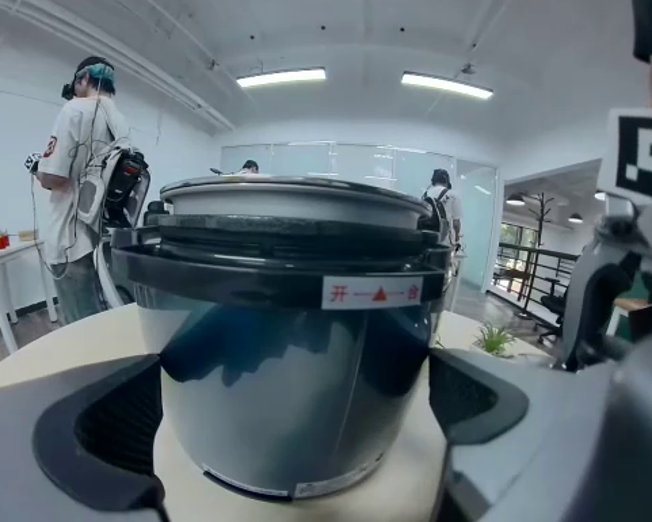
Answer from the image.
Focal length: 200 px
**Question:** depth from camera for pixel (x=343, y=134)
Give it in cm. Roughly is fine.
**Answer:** 342 cm.

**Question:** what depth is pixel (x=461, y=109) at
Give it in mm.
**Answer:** 3013 mm.

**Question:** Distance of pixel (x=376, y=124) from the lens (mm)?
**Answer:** 3311 mm.

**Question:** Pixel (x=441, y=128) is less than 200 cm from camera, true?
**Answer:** Nope.

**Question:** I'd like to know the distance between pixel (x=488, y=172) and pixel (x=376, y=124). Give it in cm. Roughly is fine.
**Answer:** 236 cm.

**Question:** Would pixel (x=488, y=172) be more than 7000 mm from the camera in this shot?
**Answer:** Nope.

